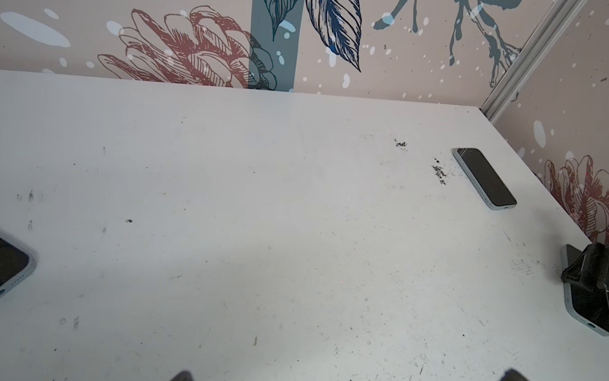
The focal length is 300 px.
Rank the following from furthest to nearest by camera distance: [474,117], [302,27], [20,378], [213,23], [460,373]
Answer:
[474,117], [302,27], [213,23], [460,373], [20,378]

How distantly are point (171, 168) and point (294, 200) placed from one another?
0.545 feet

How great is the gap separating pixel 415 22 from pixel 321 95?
0.229m

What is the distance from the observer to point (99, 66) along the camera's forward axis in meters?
0.524

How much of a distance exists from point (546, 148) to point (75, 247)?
89.7cm

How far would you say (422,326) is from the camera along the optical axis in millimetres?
358

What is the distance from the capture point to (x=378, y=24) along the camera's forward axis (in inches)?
23.30

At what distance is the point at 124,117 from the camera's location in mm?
478

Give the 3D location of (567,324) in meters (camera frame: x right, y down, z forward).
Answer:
(0.399, 0.189, 0.405)

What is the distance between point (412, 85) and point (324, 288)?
0.535 metres

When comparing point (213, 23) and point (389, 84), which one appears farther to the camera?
point (389, 84)

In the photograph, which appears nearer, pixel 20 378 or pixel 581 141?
pixel 20 378

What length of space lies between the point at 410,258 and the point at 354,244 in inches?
3.38

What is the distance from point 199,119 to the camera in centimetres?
50.9

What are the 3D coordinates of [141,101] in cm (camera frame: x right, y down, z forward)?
(-23.8, -12.2, 50.6)

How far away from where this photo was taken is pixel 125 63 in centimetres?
53.1

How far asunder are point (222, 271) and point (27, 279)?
0.168 meters

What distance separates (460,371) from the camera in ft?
1.085

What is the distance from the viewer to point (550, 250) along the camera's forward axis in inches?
19.64

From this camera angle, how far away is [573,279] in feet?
1.399

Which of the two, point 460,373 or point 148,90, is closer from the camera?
point 460,373

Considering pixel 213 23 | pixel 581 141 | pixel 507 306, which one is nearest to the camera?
pixel 507 306

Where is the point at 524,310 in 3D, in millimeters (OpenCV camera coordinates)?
(327, 166, 404)
